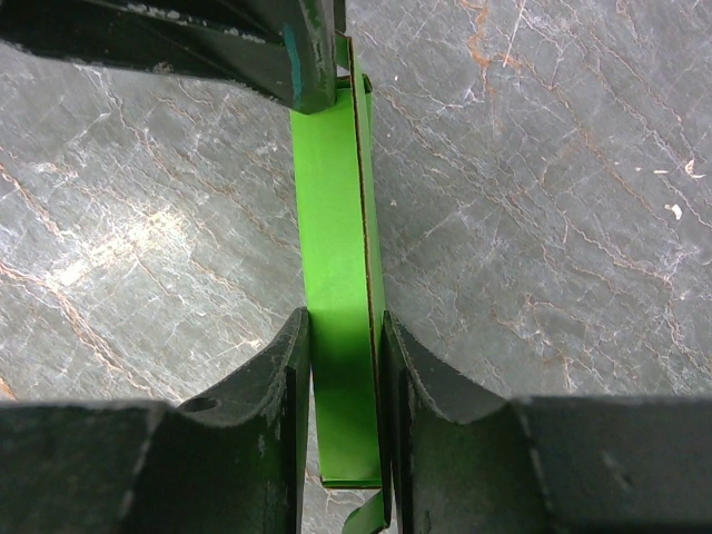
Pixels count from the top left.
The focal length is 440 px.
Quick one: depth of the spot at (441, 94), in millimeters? Roughly 219 millimeters from the viewpoint.
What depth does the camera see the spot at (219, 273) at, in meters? Close to 0.209 meters.
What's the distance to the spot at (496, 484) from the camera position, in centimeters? Depth: 4.3 centimeters.
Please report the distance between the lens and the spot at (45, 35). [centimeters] It's roughly 8.0 centimeters from the lens.
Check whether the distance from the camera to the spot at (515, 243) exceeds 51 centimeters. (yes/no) No.
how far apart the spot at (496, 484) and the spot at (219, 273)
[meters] About 0.185 meters apart.
